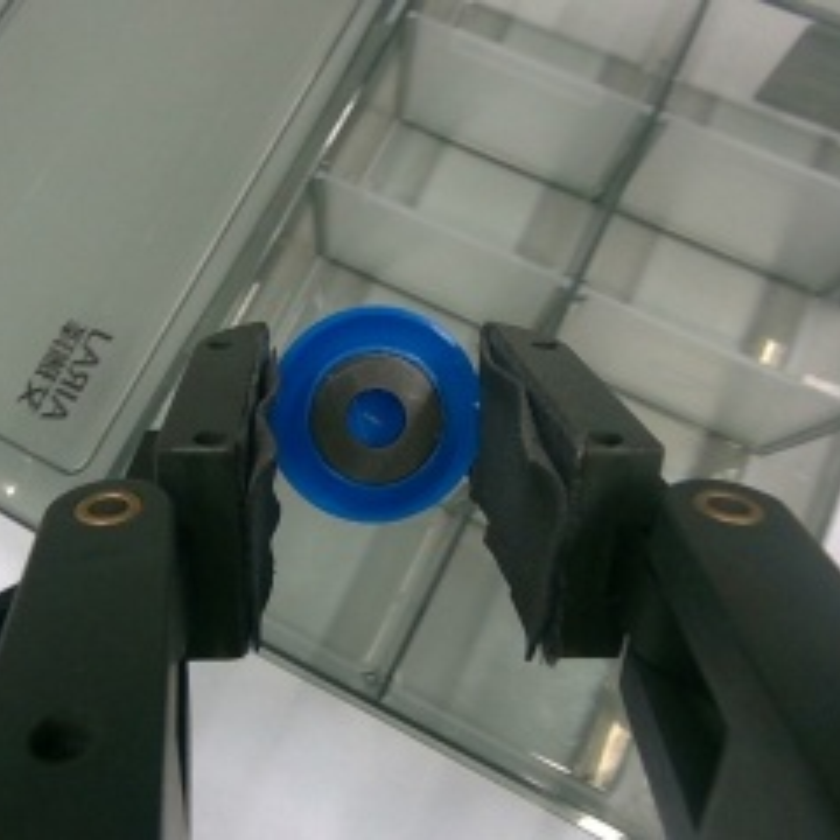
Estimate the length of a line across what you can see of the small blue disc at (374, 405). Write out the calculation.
Actual size ≈ 2.6 cm
Edges: (374, 309), (374, 519)
Size in the image = 519 - 309 = 210 px
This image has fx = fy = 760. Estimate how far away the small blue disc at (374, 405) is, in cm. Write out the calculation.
Distance from the camera = focal length × actual size / size in the image = 760 × 2.6 / 210 = 9.4 cm
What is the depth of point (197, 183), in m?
0.215
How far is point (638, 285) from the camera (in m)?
0.209
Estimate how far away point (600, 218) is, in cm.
20.6
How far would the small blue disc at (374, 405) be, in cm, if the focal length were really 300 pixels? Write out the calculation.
Distance from the camera = focal length × actual size / size in the image = 300 × 2.6 / 210 = 3.7 cm
